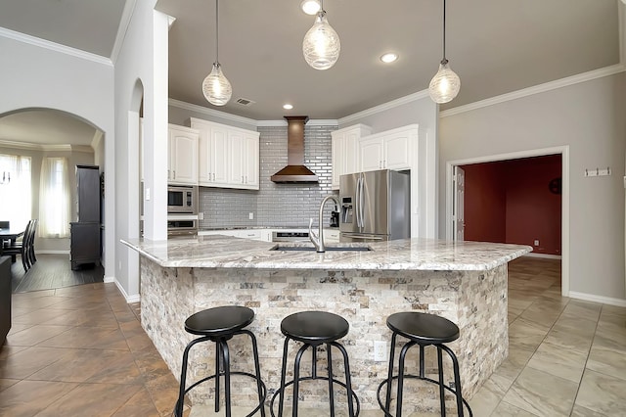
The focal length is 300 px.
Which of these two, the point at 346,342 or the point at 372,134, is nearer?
the point at 346,342

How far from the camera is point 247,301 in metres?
1.70

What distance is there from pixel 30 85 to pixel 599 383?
6.08 meters

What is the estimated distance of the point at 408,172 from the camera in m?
4.28

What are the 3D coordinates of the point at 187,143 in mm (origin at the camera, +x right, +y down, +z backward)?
(-1802, -933, -4301)

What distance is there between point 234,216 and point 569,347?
4.67m

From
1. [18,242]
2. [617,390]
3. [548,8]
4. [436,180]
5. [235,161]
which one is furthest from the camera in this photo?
[18,242]

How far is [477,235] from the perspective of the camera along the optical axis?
263 inches

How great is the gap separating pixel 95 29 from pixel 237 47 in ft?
5.76

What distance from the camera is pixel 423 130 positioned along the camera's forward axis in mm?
4180

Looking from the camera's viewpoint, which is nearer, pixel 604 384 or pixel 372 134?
pixel 604 384

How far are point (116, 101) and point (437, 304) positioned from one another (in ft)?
15.0

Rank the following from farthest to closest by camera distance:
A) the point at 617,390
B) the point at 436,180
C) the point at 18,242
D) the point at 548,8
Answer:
the point at 18,242, the point at 436,180, the point at 548,8, the point at 617,390

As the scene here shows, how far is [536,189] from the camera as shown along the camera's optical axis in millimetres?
7359

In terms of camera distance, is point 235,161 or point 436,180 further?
point 235,161

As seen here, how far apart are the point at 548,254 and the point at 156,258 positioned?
27.5 feet

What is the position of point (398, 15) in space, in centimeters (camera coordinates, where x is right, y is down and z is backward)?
(75, -169, -262)

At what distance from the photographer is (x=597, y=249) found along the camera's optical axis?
3684 mm

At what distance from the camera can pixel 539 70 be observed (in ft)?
11.9

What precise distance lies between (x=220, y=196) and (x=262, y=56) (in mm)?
2595

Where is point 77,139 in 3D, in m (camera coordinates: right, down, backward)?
(-5.52, -1.62, -7.04)

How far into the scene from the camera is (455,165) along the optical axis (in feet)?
16.6

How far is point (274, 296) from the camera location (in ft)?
5.57
